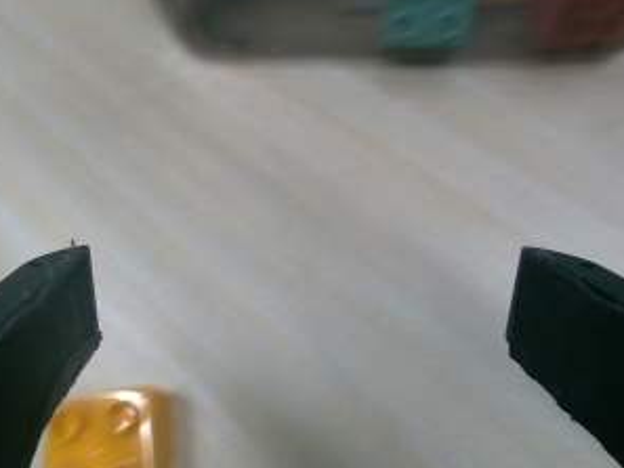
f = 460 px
<question>Depth check: which is nearer the camera, the surface at [156, 448] or the surface at [576, 187]? Tell me briefly.</question>
<answer>The surface at [156, 448] is the nearer one.</answer>
<question>How far off is the surface at [471, 231] from whoever took this picture? Give it in mm. Tell me briefly.</question>
<answer>That's 164mm.</answer>
<question>Would you say the surface at [13, 49] or the surface at [599, 290] is farther from the camera? Tell me briefly.</question>
<answer>The surface at [13, 49] is the more distant one.</answer>
<question>In the actual world, the surface at [576, 187] is how far from the surface at [471, 231]? Give it in mm. Tell me briefly.</question>
<answer>That's roughly 41mm.</answer>
<question>What depth would a depth sensor at the camera report for the surface at [316, 391]? Give it in mm. Tell me briefly.</question>
<answer>Close to 143mm.</answer>
<question>How far is the surface at [427, 374] from where the picture was taken? Give it in mm. Tell me briefly.</question>
<answer>Close to 144mm.</answer>
<question>How far is it from the surface at [13, 49] over to the surface at [427, 374]? Give it in mm. Tell me briefly.</question>
<answer>Straight line: 243mm.</answer>
